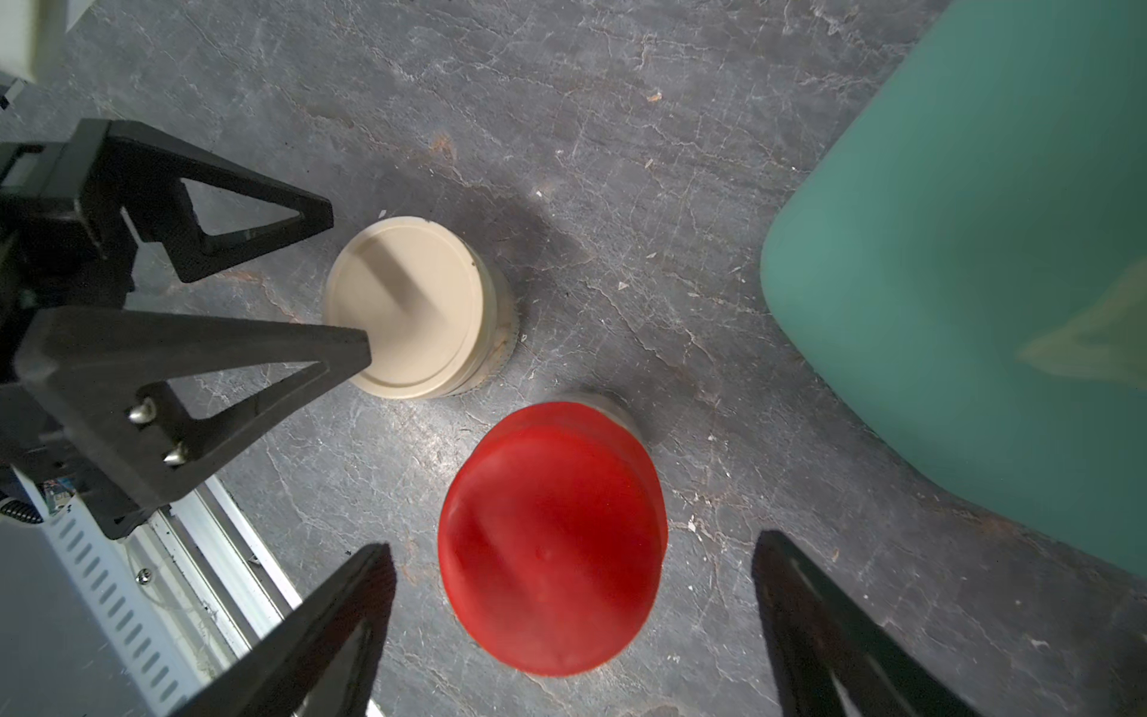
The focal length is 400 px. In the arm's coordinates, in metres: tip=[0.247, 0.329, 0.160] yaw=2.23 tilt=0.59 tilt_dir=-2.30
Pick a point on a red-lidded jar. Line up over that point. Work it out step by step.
Red-lidded jar: pixel (553, 533)
Going straight down, the gripper lands at: (573, 552)
Error right in the image ~ -0.006 m
Error up in the image ~ 0.005 m
Image right, in the arm's axes = (cos(yaw), sin(yaw)) = (cos(2.23), sin(2.23)) = (-0.612, 0.790)
Image up, in the arm's axes = (-sin(yaw), cos(yaw)) = (-0.790, -0.612)
Move = error right * image right + error up * image up = -0.006 * (-0.612, 0.790) + 0.005 * (-0.790, -0.612) = (0.000, -0.008) m
Target = tip + move = (0.247, 0.329) + (0.000, -0.008) = (0.247, 0.321) m
Length of the move = sqrt(0.000**2 + (-0.008)**2) = 0.008 m
Lined up before moving (within 0.02 m)? 0.008 < 0.02, so yes
